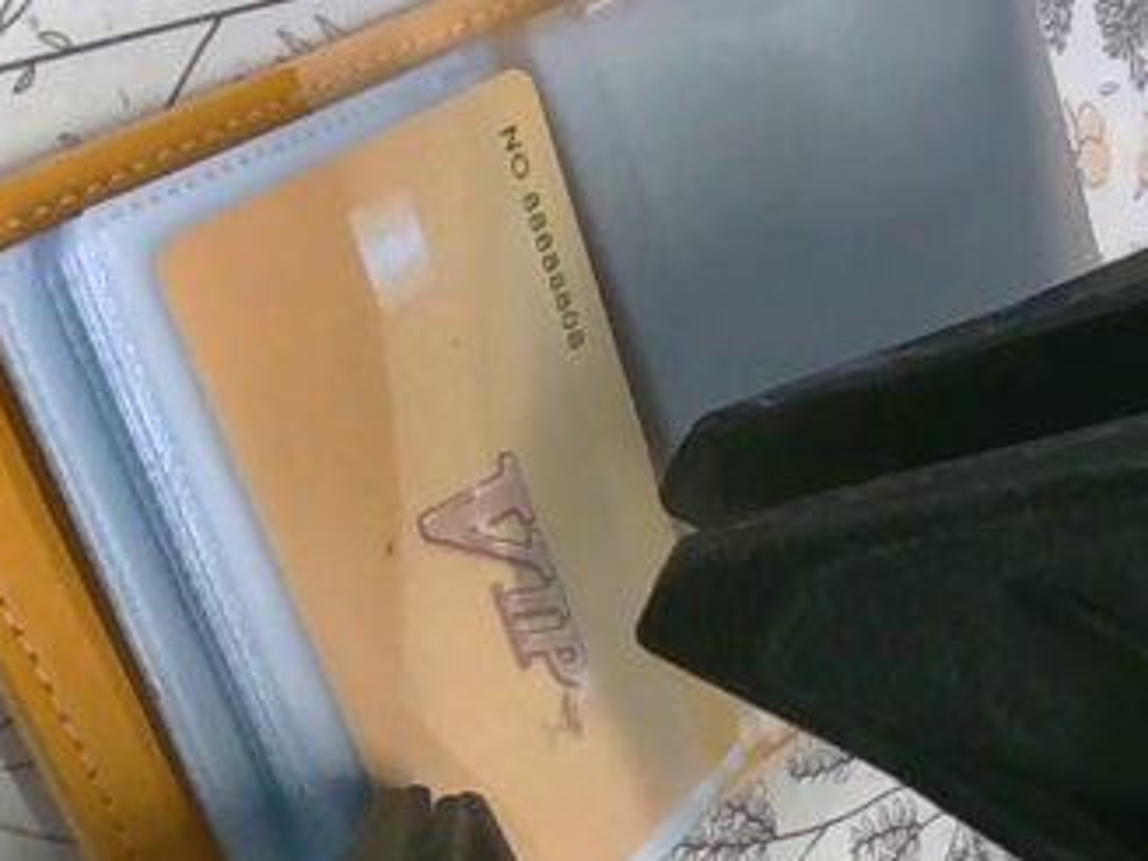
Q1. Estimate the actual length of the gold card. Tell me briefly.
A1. 8.3 centimetres.

